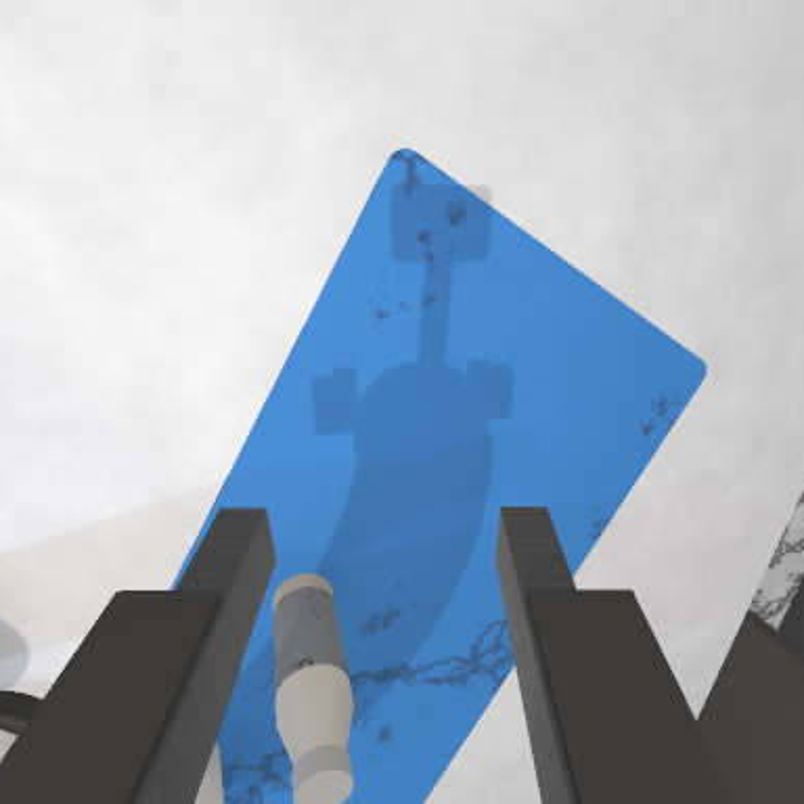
Tell me the sideways offset of the bottle at (313,689) relative to the end effector.
Answer:
2 inches to the left, more or less.
How far off is the bottle at (313,689) from whoever took this picture?
Answer:
Somewhere near 11 inches.
What's the fingertip-to-target distance if the target is point (704,463)?
Answer:
The fingertips are 16 inches from point (704,463).
